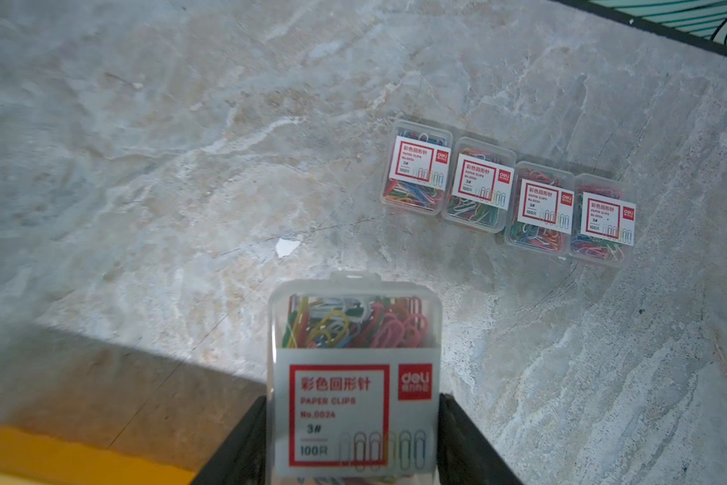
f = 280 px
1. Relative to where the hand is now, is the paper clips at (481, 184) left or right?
Right
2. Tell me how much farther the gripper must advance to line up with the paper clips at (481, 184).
17 centimetres
